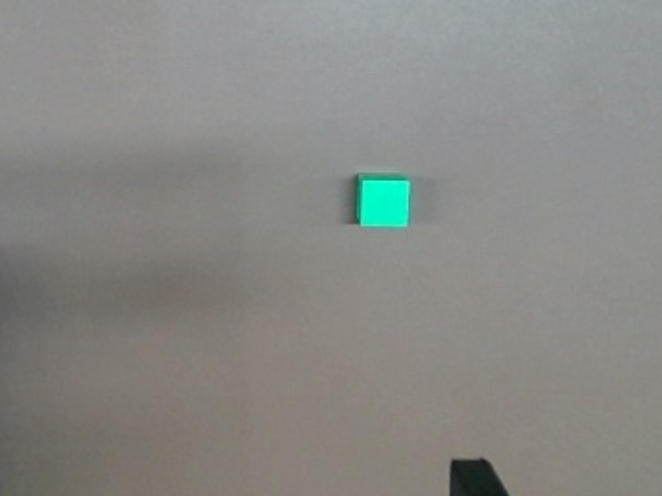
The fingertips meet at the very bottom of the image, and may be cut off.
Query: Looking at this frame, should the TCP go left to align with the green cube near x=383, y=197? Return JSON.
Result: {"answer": false}
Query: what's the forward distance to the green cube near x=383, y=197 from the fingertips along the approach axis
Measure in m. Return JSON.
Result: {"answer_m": 0.414}
